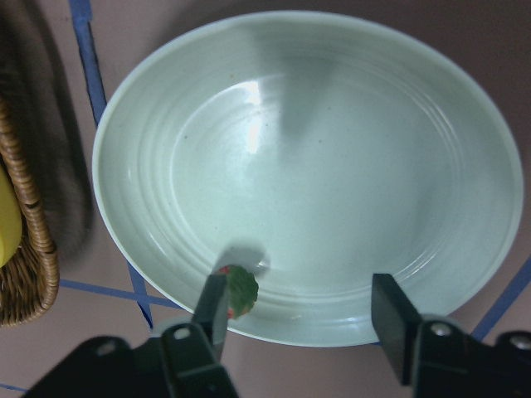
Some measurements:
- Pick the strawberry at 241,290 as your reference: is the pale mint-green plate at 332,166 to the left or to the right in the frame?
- Right
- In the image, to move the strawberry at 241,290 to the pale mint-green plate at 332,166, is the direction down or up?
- Up
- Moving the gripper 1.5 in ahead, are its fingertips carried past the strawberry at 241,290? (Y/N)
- N
